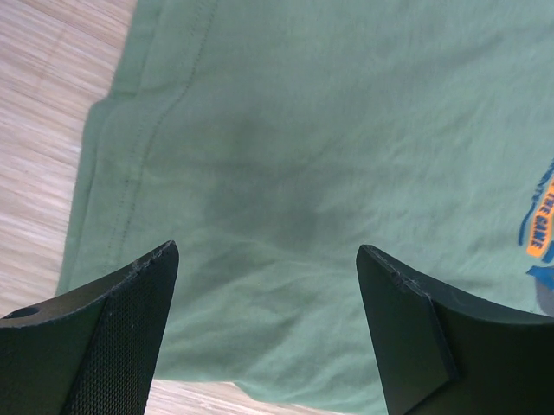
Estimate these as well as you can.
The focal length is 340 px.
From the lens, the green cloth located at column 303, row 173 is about 7.4 in away.
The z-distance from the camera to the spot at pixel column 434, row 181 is 7.9 in.
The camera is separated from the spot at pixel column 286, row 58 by 6.9 in.
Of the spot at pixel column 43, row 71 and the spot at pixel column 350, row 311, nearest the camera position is the spot at pixel column 43, row 71.
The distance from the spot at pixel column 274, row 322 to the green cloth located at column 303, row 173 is 3.6 in.
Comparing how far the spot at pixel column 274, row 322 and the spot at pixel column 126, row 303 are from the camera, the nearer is the spot at pixel column 126, row 303.
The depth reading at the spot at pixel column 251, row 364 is 8.2 in.
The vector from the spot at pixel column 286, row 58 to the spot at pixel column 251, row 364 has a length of 7.0 in.
